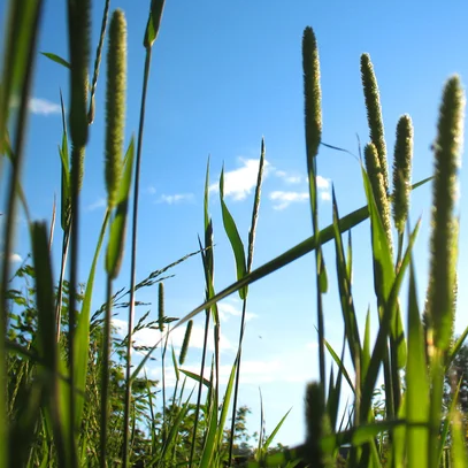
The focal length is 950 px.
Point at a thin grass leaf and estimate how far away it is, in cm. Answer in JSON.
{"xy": [273, 268], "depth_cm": 43.1}
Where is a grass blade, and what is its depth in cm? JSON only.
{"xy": [232, 231], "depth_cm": 60.2}
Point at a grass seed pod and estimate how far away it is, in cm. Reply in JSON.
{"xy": [445, 215], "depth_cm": 33.3}
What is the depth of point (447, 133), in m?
0.338
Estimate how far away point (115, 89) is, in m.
0.374
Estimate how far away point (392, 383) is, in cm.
42.8
